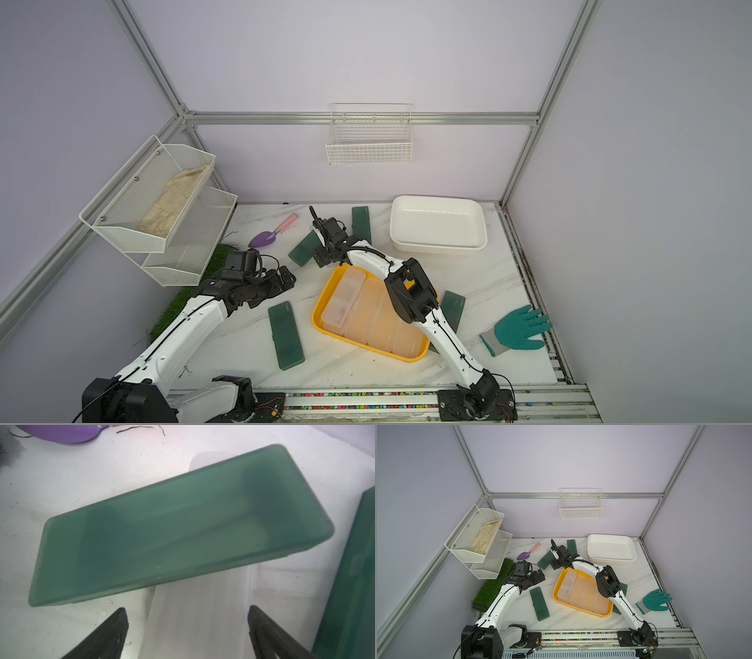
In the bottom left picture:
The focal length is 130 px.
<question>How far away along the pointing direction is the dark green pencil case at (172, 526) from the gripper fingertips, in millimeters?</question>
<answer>It's 23 millimeters.</answer>
